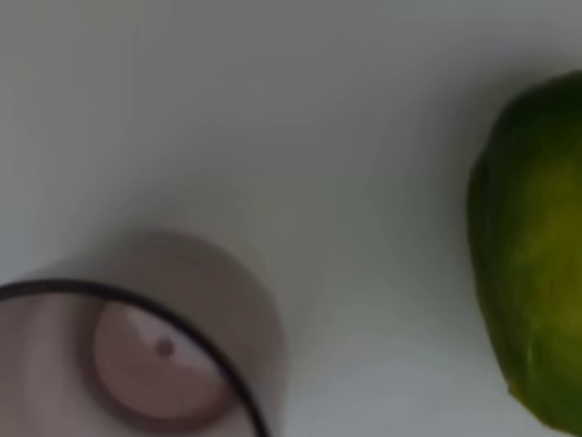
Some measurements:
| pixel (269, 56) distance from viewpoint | 23 cm |
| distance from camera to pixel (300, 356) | 23 cm |
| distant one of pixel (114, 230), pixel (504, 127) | pixel (114, 230) |
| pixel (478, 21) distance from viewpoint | 23 cm |
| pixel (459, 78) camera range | 23 cm |
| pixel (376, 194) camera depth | 23 cm |
